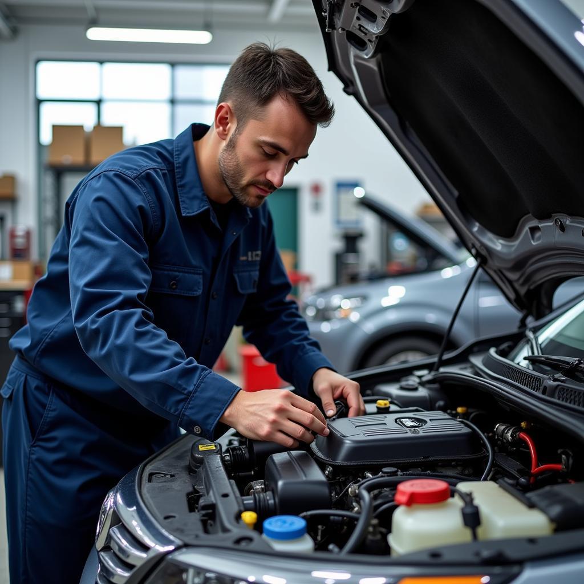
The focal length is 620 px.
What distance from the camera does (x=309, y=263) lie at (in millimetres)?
9836

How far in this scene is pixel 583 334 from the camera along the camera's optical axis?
1545 millimetres

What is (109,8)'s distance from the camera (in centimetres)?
911

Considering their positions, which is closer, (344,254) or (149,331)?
(149,331)

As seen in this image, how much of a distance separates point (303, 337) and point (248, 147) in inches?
23.7

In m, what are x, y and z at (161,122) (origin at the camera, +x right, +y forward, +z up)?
(-2.03, 9.66, 2.63)

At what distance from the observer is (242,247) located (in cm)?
172

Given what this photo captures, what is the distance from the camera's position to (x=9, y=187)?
8.84m

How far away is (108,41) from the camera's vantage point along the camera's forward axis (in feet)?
30.7

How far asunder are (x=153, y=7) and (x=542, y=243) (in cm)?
892

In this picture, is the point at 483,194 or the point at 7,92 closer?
the point at 483,194

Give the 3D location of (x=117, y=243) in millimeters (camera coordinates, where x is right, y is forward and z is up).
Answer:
(-365, 1301, 102)

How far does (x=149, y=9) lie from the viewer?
9289mm

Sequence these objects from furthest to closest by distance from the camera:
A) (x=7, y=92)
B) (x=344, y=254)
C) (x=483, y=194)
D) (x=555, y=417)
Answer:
(x=7, y=92) → (x=344, y=254) → (x=483, y=194) → (x=555, y=417)

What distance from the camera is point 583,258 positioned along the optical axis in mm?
1432

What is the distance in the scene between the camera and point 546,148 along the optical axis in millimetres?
1258

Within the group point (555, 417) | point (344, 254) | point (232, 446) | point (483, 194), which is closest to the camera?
point (555, 417)

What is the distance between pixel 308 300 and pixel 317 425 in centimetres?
330

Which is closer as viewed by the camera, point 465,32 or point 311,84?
point 465,32

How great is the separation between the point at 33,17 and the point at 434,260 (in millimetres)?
7627

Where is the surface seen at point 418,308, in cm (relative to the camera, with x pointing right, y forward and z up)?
(84, 414, -11)

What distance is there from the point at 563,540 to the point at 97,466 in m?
1.07

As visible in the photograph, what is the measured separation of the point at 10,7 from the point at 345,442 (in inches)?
386
